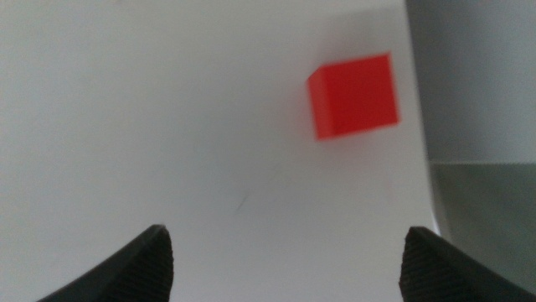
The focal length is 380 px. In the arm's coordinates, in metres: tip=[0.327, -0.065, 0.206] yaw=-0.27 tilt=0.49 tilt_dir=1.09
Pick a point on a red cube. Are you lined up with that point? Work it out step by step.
Red cube: at (350, 84)
Going straight down, the gripper lands at: (249, 223)
Offset right in the image ~ 0.063 m
Offset up in the image ~ 0.095 m
Image right, in the arm's axes = (cos(yaw), sin(yaw)) = (cos(-0.27), sin(-0.27)) = (0.964, -0.267)
Image up, in the arm's axes = (-sin(yaw), cos(yaw)) = (0.267, 0.964)
Move = offset right * image right + offset up * image up = 0.063 * (0.964, -0.267) + 0.095 * (0.267, 0.964) = (0.086, 0.075) m
New position = tip + move = (0.327, -0.065) + (0.086, 0.075) = (0.413, 0.010) m
Distance to move = sqrt(0.086**2 + 0.075**2) = 0.114 m
Lined up (within 0.02 m)? 0.114 >= 0.02, so no
